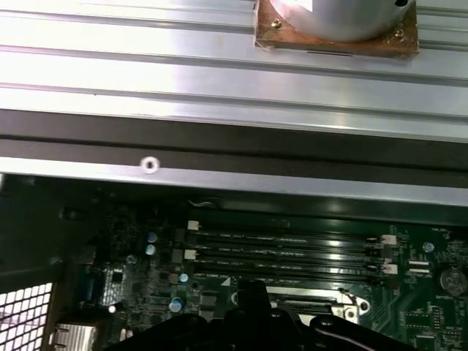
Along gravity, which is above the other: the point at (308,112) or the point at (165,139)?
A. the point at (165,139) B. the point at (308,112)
A
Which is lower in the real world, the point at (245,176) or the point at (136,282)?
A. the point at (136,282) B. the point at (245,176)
A
